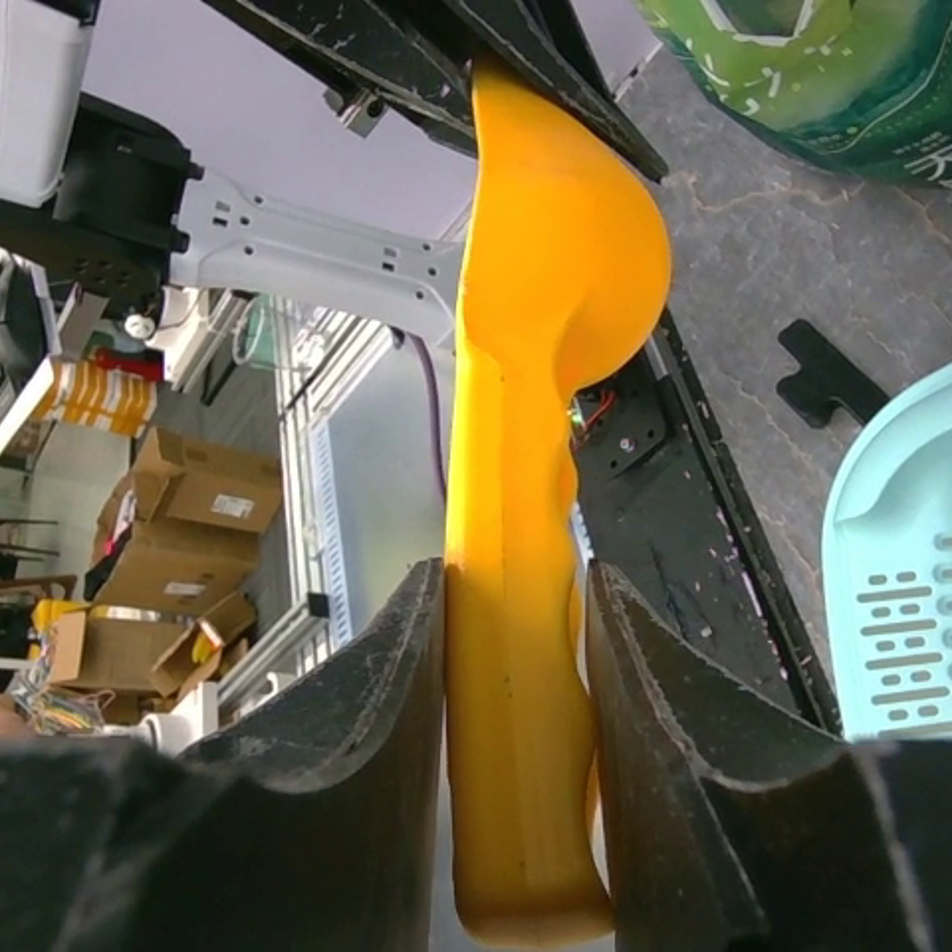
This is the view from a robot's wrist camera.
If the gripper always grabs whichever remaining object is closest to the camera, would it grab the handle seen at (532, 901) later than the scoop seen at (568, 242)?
No.
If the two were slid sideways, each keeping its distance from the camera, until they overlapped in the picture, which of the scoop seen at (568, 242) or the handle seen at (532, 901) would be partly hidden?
The scoop.
